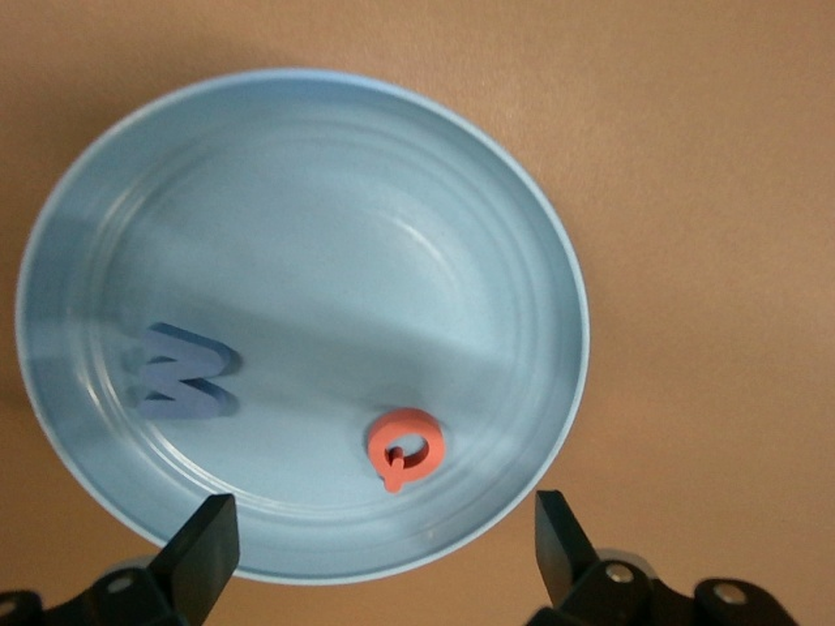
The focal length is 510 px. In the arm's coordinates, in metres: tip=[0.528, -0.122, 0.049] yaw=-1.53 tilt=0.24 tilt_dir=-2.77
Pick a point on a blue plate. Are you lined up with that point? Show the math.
Blue plate: pixel (320, 222)
Where the gripper would land: (383, 427)
Gap right in the image ≈ -0.021 m
Gap up in the image ≈ 0.082 m
Image right, in the arm's axes = (cos(yaw), sin(yaw)) = (cos(-1.53), sin(-1.53)) = (0.041, -0.999)
Image up, in the arm's axes = (-sin(yaw), cos(yaw)) = (0.999, 0.041)
Move = gap right × image right + gap up × image up = -0.021 × (0.041, -0.999) + 0.082 × (0.999, 0.041) = (0.081, 0.024) m
New position = tip + move = (0.528, -0.122) + (0.081, 0.024) = (0.609, -0.098) m
Distance to move = √(0.081² + 0.024²) = 0.084 m
Lined up (within 0.02 m)? 0.084 ≥ 0.02, so no
